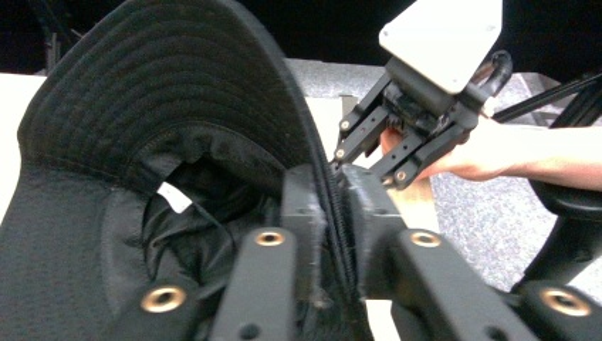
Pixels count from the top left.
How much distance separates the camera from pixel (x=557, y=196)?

11.6in.

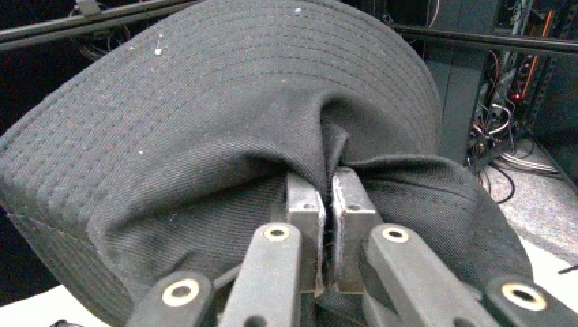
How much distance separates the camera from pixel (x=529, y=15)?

54.5in.

